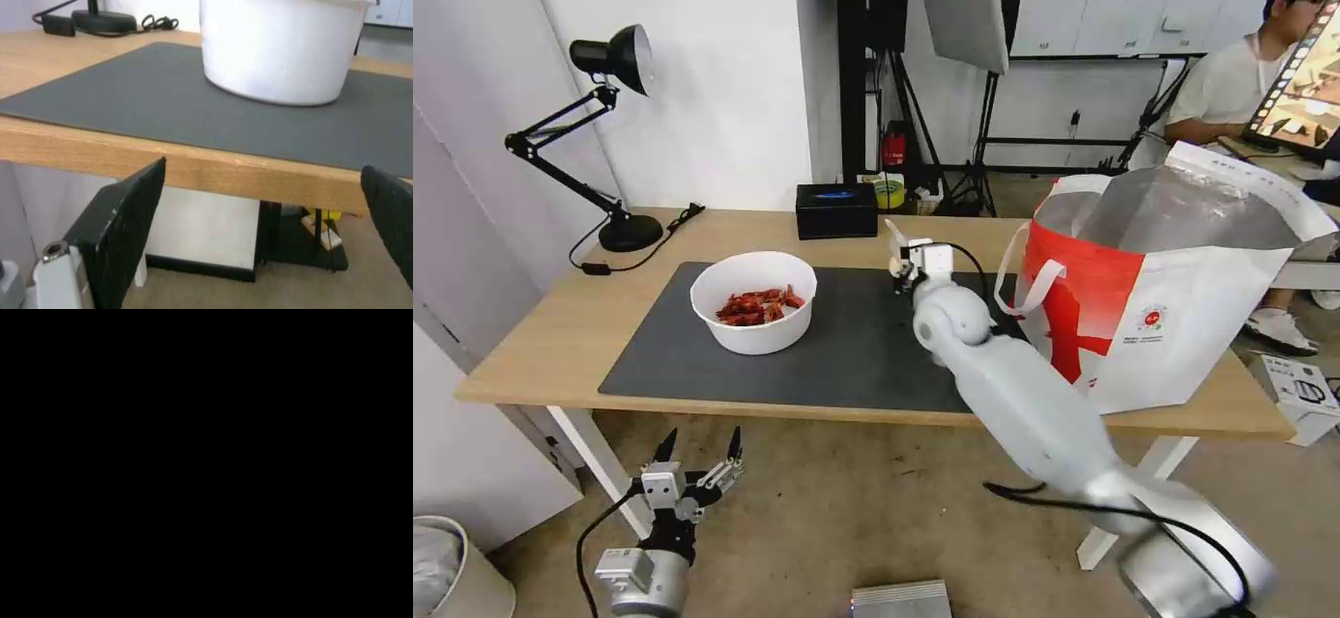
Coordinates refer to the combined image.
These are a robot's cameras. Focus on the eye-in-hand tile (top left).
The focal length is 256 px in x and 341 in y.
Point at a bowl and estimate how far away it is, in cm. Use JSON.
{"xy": [281, 41], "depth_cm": 26.1}
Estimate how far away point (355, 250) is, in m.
1.348
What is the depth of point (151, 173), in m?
0.116
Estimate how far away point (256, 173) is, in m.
0.201
